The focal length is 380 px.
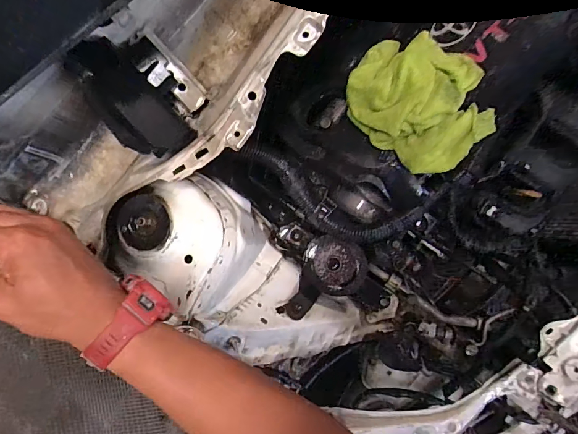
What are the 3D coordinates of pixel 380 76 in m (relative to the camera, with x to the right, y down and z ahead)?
(0.103, -0.159, 0.441)

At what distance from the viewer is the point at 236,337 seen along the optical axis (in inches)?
21.19

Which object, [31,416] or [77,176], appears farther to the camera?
[31,416]

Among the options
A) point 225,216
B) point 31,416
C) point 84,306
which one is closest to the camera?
point 84,306

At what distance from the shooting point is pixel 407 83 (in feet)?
1.407

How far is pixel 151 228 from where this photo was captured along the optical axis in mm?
438

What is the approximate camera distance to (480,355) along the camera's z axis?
0.669m

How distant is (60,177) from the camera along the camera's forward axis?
0.509 meters

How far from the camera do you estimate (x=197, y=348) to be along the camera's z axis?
0.319 m

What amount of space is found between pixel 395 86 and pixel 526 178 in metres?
0.278

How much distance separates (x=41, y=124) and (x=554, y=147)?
686 millimetres

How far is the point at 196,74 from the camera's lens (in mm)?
488

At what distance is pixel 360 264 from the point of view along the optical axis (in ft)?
1.925

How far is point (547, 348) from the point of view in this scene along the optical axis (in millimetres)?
581

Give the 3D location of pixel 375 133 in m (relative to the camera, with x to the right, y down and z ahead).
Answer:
(0.103, -0.101, 0.471)

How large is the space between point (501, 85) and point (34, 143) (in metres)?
0.580

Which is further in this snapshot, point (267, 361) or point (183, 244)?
point (267, 361)

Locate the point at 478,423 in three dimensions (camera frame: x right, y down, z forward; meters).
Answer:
(0.381, 0.418, 0.803)

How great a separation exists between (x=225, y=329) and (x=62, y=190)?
0.991 ft

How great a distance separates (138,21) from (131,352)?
1.219 feet

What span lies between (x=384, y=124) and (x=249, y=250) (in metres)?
0.255

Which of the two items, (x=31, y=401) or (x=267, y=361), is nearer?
(x=267, y=361)

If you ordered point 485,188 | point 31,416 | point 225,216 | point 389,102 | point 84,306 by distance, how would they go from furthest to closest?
point 31,416
point 485,188
point 225,216
point 389,102
point 84,306
